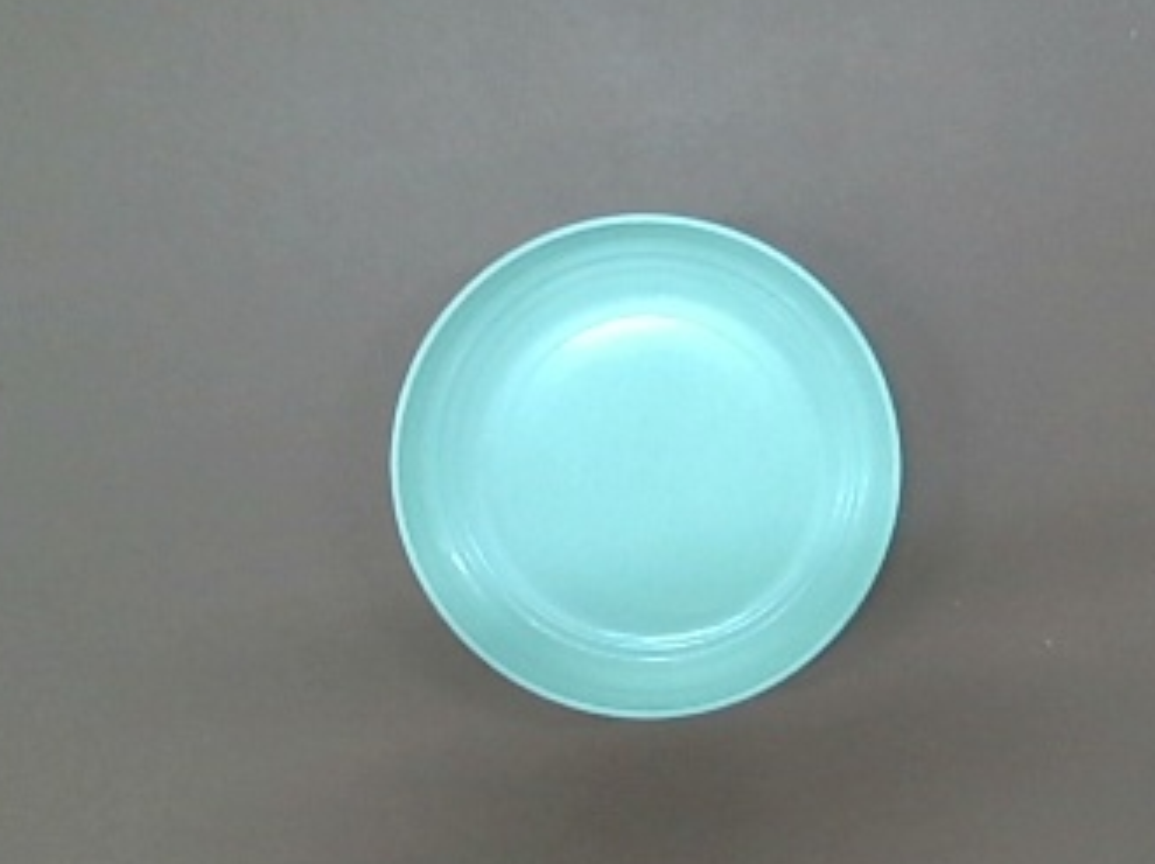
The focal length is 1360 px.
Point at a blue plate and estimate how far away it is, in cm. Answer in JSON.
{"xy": [642, 452], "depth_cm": 54.8}
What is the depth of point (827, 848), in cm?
57.7
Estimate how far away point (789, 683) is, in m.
0.567
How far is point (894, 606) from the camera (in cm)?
56.4
